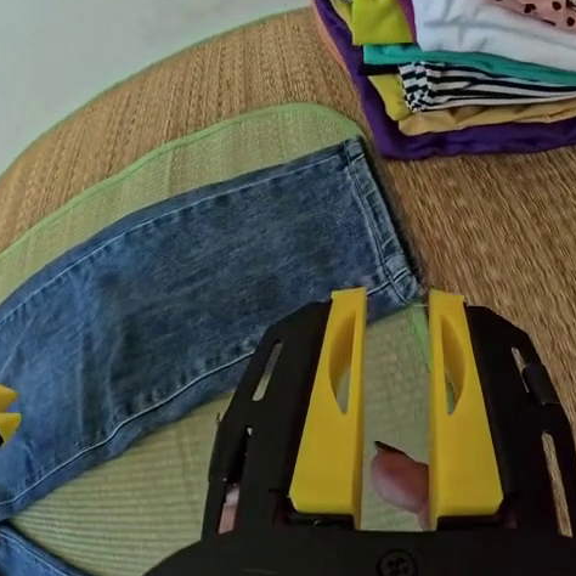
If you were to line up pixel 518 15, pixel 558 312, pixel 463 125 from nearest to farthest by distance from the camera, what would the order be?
1. pixel 518 15
2. pixel 558 312
3. pixel 463 125

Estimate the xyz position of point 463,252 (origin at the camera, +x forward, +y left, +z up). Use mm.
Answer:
(261, -148, 33)

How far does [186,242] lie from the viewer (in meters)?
0.362

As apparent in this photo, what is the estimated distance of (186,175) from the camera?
0.420 meters

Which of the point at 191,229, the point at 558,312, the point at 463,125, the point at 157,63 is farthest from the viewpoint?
the point at 157,63

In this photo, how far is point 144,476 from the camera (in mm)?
292

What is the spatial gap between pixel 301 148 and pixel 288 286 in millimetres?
169

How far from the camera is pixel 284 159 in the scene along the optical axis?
372 millimetres

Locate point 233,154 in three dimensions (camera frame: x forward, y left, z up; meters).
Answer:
(0.404, 0.072, 0.159)

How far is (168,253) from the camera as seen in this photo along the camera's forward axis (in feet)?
1.196

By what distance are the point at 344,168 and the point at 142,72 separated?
1.896ft

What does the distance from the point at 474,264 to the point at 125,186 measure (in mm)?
461

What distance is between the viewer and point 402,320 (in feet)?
0.844

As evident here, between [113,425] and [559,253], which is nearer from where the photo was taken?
[559,253]

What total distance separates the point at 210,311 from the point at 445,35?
288 millimetres

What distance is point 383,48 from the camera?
8.83 inches

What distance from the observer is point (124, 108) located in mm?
574

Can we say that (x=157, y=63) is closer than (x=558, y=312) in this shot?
No

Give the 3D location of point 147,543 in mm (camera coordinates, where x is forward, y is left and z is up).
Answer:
(267, 155, -233)

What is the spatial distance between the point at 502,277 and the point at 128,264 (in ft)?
1.270

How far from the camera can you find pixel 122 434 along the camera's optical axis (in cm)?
31.1

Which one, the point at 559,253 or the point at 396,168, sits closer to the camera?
the point at 559,253

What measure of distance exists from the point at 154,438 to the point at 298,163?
0.306 m
